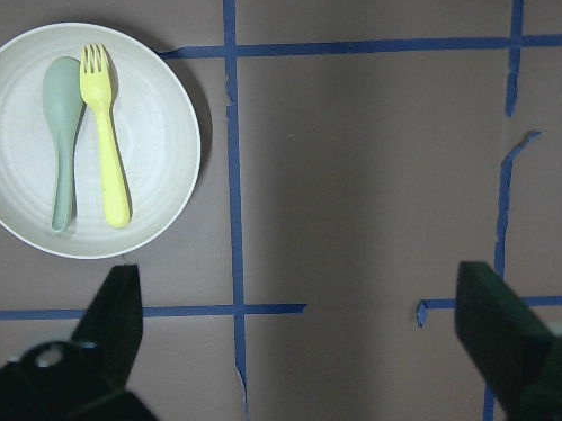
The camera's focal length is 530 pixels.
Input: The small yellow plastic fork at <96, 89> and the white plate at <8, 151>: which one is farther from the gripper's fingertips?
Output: the white plate
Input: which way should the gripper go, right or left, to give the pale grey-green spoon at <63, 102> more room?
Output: right
